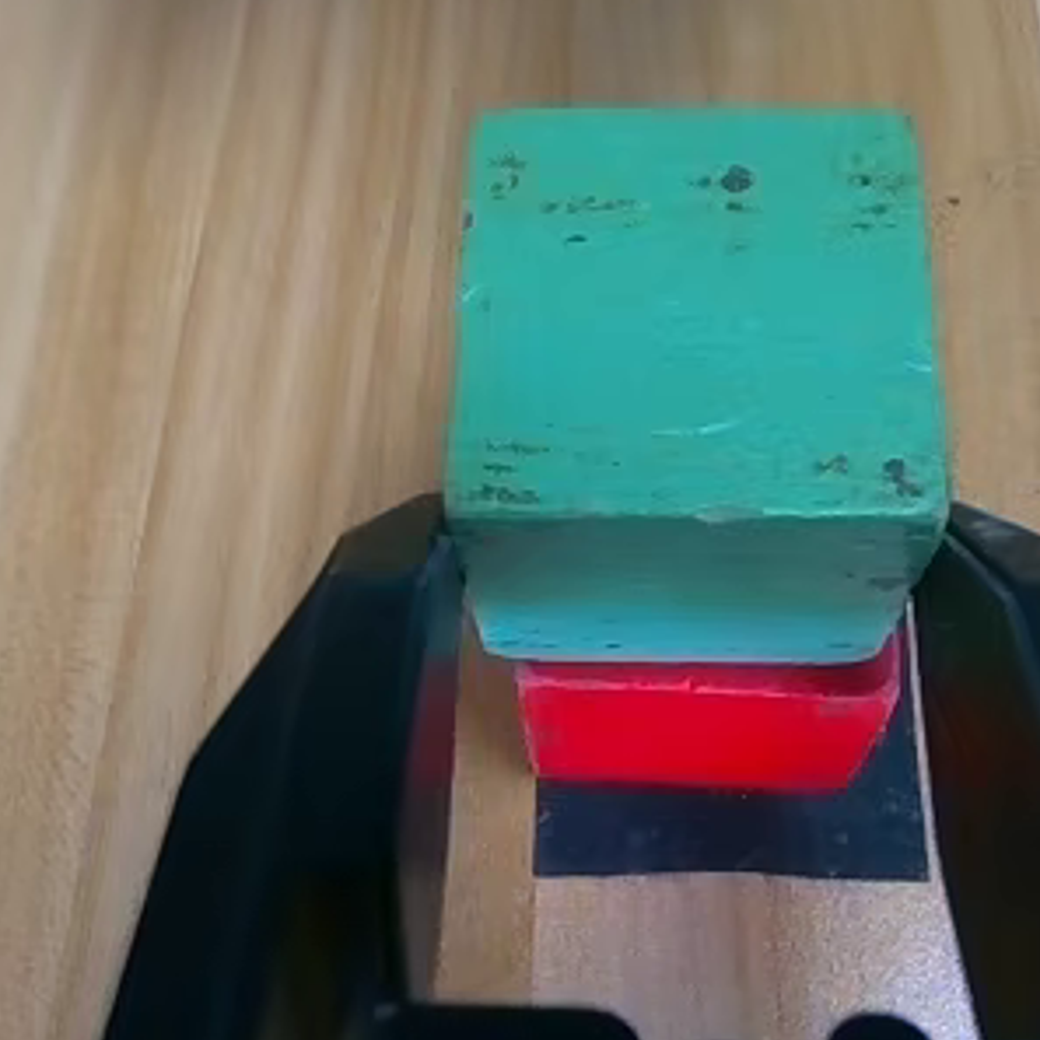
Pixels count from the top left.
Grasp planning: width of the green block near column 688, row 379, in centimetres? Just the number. 3.7
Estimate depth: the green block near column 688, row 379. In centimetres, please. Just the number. 10.7
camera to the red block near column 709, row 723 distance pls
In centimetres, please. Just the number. 15.0
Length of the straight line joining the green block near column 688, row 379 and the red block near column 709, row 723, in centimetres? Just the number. 5.5
